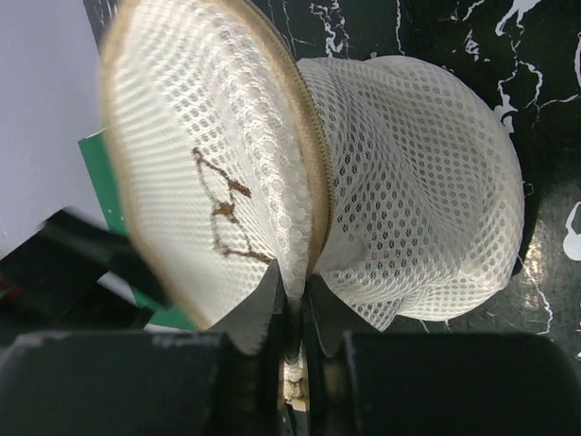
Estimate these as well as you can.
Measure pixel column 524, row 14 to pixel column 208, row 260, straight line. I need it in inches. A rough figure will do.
Somewhere around 7 inches.

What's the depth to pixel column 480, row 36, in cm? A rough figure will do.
About 17 centimeters from the camera.

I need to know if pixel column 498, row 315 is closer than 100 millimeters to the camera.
No.

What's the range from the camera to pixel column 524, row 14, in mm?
It's roughly 157 millimeters from the lens.

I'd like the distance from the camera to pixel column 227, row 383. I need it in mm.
Around 47 millimeters.

